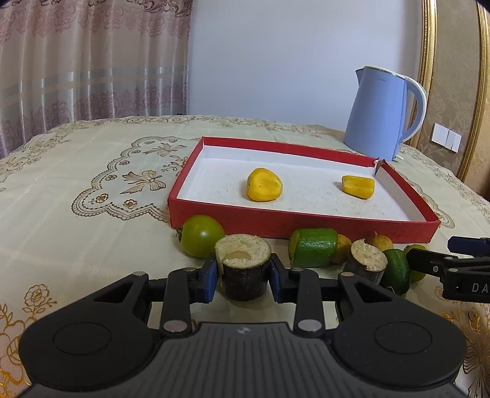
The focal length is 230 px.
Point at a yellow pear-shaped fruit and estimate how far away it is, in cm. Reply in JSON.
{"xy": [264, 185], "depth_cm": 25.7}
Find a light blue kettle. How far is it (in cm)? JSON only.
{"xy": [375, 133], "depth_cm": 48.2}
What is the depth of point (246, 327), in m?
0.060
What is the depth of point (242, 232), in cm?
20.7
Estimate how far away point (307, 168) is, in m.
0.362
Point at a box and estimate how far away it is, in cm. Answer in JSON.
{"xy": [210, 185], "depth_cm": 28.7}
